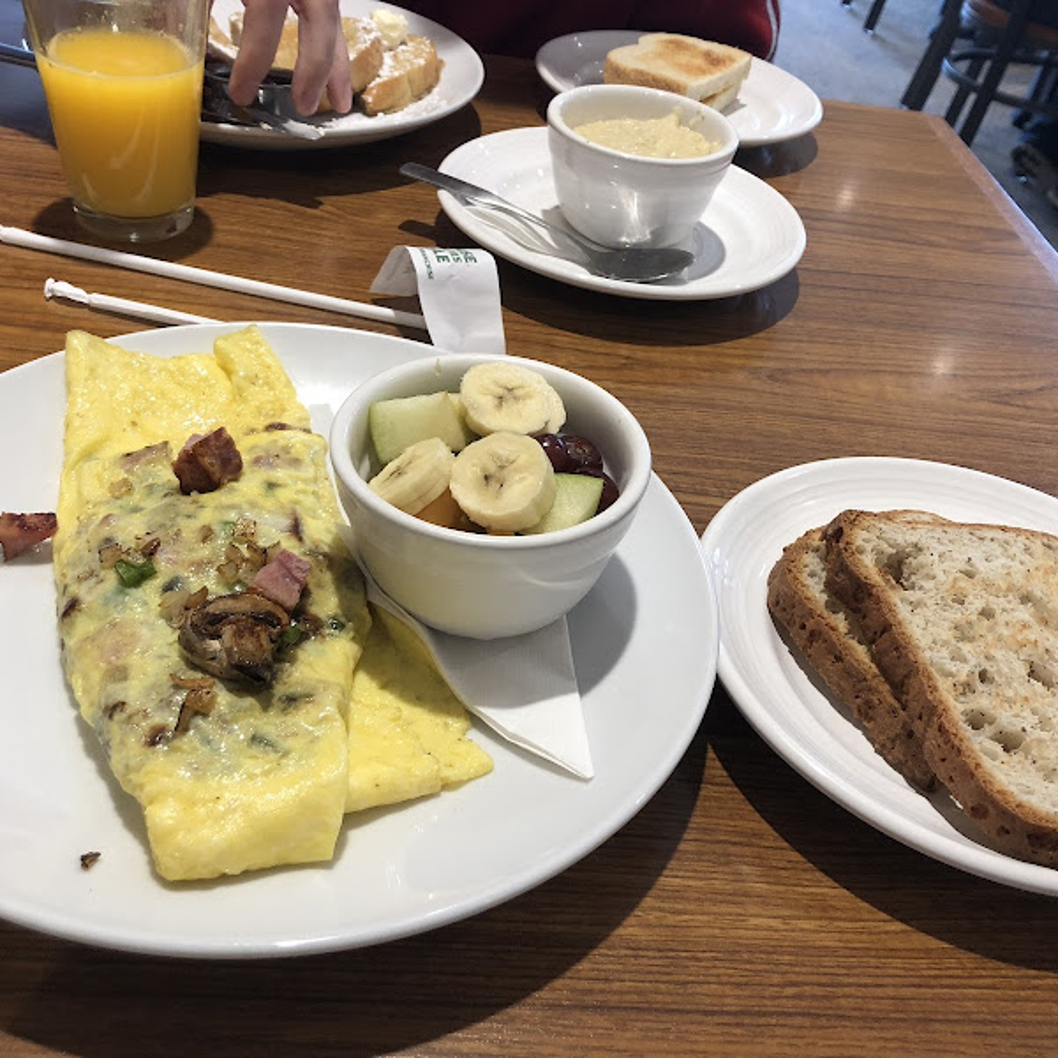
Roughly how much farther back than the toasted bread slice seen at (841, 655) is the white round plate seen at (720, 238)?
a. 57.6 cm
b. 26.3 cm
c. 126.2 cm
d. 276.5 cm
Answer: b
Give me the range from the camera to the white ceramic bowl seen at (478, 559).
a. 4.9 cm
b. 10.2 cm
c. 21.4 cm
d. 44.7 cm
Answer: d
Tell me which of the omelette seen at (230, 614) and the metal spoon seen at (591, 251) sits nearer to the lens.
a. the metal spoon
b. the omelette
Answer: b
How far off is the point at (253, 193) from whoever took this picture?
a. 148.6 cm
b. 105.6 cm
c. 53.3 cm
d. 75.1 cm
Answer: d
How far does the camera sit from the point at (122, 149)?
a. 277.6 cm
b. 172.2 cm
c. 106.9 cm
d. 66.3 cm
Answer: d
In terms of distance from the camera, does the point at (866, 850) exceed the point at (820, 397)?
a. No
b. Yes
Answer: a
How far is the omelette seen at (230, 614) located from the white ceramic bowl seen at (478, 559)?
a. 4.7 cm
b. 7.7 cm
Answer: b
